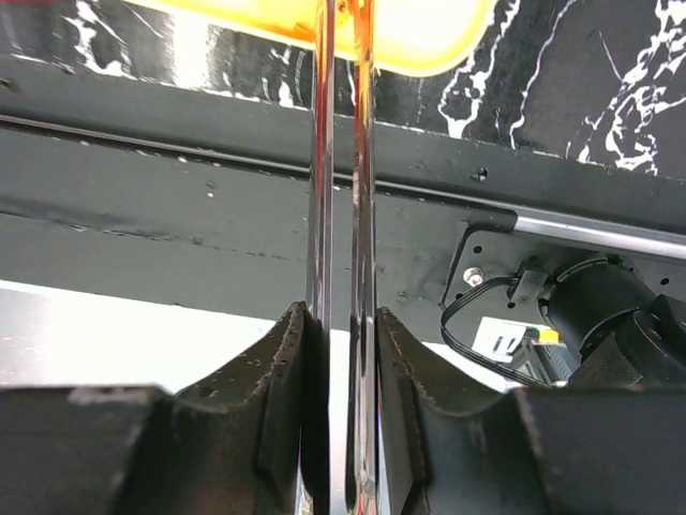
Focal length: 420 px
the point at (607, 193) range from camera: 29.3 cm
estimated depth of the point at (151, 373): 36.3 cm
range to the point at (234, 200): 28.1 cm
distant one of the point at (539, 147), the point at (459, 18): the point at (539, 147)
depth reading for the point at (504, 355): 34.8 cm
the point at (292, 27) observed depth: 22.5 cm
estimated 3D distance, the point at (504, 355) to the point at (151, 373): 30.2 cm
